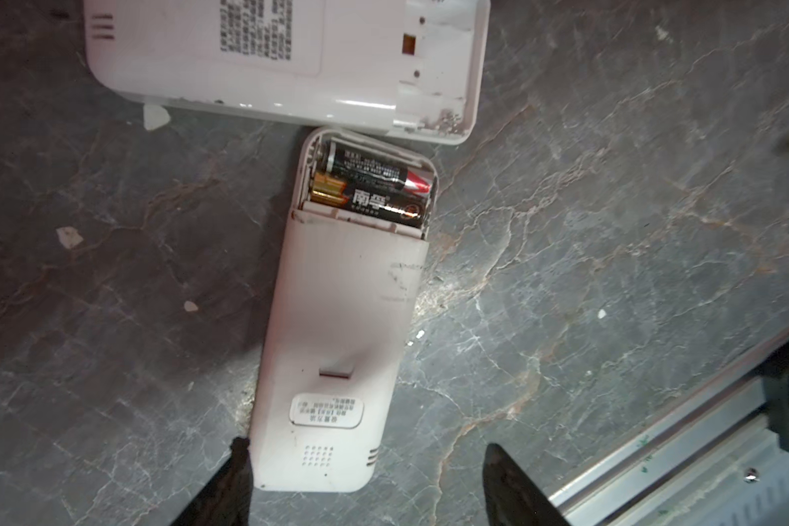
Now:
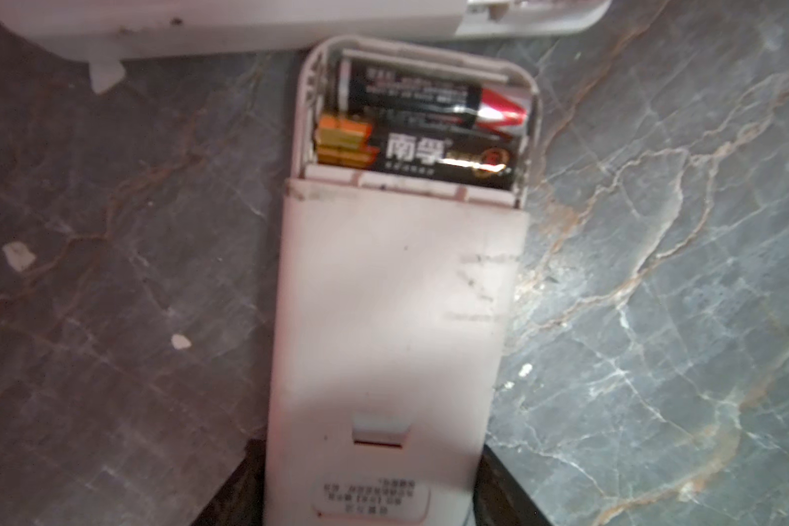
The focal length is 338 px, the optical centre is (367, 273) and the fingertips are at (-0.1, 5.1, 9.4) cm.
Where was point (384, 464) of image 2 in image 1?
[337, 389]
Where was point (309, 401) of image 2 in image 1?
[293, 346]
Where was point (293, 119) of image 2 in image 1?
[295, 171]
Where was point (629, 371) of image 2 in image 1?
[480, 337]
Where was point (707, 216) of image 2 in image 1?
[524, 247]
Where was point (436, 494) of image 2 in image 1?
[367, 408]
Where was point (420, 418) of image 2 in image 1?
[361, 360]
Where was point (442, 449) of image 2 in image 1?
[373, 380]
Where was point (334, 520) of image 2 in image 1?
[302, 426]
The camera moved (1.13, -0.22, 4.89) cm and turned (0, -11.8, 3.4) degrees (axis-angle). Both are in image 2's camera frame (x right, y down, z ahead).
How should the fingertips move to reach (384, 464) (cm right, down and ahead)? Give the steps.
Match in image 1: (337, 389)
Lens distortion: small
Corrected for the turn = (337, 389) rotated by (0, 11.8, -3.4) degrees = (414, 389)
Parallax in y = 389 − 464 = -75 px
Pixels from centre = 389 − 273 = 116 px
Depth = (focal length × move down − pixels from centre × move ahead) / parallax = (338 × (-0.22) − 116 × 4.89) / (-75) = (-74.36 − 567.24) / (-75) = -641.6 / (-75) = 8.6 cm
Right of the camera ≈ 0.4 cm
Down from the camera ≈ 4.5 cm
From the fingertips = (right, down, depth) − fingertips = (0.4, 4.5, 8.6) − (-0.1, 5.1, 9.4) = (0.5, -0.6, -0.8) cm
Between the fingers? yes
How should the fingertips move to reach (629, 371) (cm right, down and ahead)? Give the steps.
Match in image 1: (480, 337)
Lens distortion: small
Corrected for the turn = (480, 337) rotated by (0, 11.8, -3.4) degrees = (569, 334)
Parallax in x = 569 − 629 = -60 px
Pixels from centre = 569 − 367 = 202 px
Depth = (focal length × move right − pixels from centre × move ahead) / parallax = (338 × 1.13 − 202 × 4.89) / (-60) = (381.94 − 987.78) / (-60) = -605.84 / (-60) = 10.1 cm
Right of the camera = (x − centre x) × depth / focal length = (629 − 367) × 10.1 / 338 = 7.8 cm
Down from the camera = (y − centre y) × depth / focal length = (371 − 273) × 10.1 / 338 = 2.9 cm
From the fingertips = (right, down, depth) − fingertips = (7.8, 2.9, 10.1) − (-0.1, 5.1, 9.4) = (7.9, -2.2, 0.7) cm
Between the fingers? no
